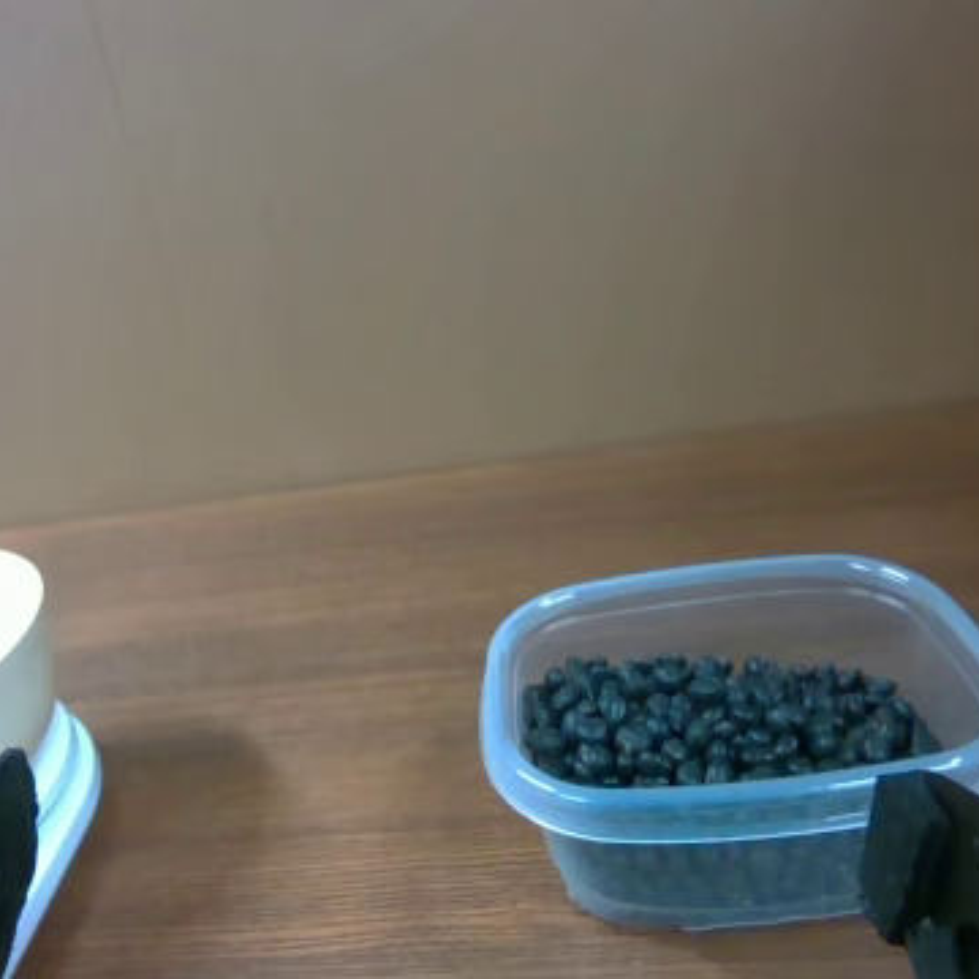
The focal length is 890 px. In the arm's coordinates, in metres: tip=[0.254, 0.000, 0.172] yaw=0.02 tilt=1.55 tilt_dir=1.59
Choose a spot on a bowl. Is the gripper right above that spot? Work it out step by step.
Bowl: pixel (686, 857)
Going straight down, the gripper lands: below the picture
Gap right in the picture ≈ 0.042 m
Gap up in the picture ≈ 0.114 m
Picture right, in the arm's axes = (cos(yaw), sin(yaw)) = (cos(0.02), sin(0.02)) = (1.000, 0.020)
Picture up, in the arm's axes = (-sin(yaw), cos(yaw)) = (-0.020, 1.000)
Move = gap right * picture right + gap up * picture up = 0.042 * (1.000, 0.020) + 0.114 * (-0.020, 1.000) = (0.040, 0.115) m
Target = tip + move = (0.254, 0.000) + (0.040, 0.115) = (0.294, 0.115) m
Distance to move = sqrt(0.040^2 + 0.115^2) = 0.122 m
Lined up (within 0.02 m)? 0.122 >= 0.02, so no
